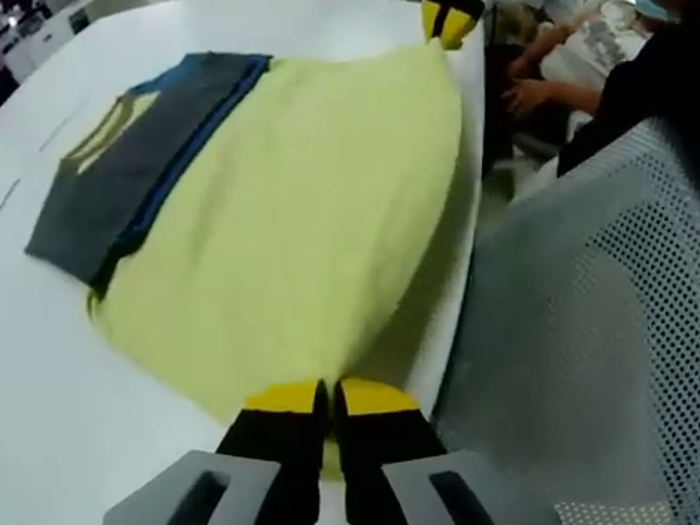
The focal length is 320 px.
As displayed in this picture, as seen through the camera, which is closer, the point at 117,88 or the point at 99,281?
the point at 99,281

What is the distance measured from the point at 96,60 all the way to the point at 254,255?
2.127ft

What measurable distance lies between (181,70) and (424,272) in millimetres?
394

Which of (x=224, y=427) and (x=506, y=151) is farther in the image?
(x=506, y=151)

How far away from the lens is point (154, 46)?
15.13 inches

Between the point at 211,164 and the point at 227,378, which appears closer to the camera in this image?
the point at 227,378

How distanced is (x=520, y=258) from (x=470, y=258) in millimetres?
41

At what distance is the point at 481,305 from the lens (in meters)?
0.207

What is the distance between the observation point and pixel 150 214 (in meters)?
0.220

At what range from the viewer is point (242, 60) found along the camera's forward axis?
0.318 metres

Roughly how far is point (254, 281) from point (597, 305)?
0.205m

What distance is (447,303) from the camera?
0.206 meters

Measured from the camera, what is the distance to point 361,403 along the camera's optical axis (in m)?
0.097

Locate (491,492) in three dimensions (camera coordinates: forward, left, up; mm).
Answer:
(48, -30, -48)

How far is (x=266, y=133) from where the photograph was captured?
0.845 feet

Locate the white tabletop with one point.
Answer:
(2,387)

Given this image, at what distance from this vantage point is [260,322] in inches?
7.16

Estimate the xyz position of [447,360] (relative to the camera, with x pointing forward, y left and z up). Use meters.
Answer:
(0.192, -0.063, -0.063)
